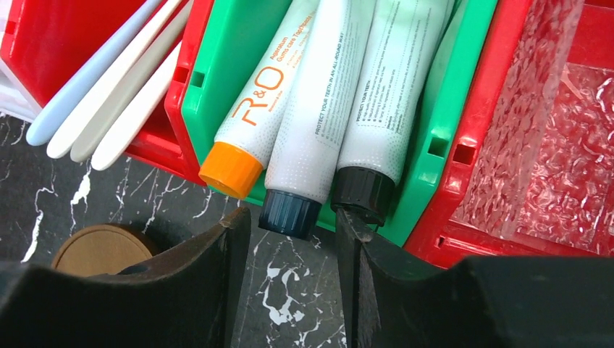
(1) With respect to the gripper, is the toothbrush at (124,130) located on the left or on the right?
Solution: Left.
(2) Determine the axial distance between the fingertips and the toothbrush at (124,130). A rough figure will do.
Solution: 6 cm.
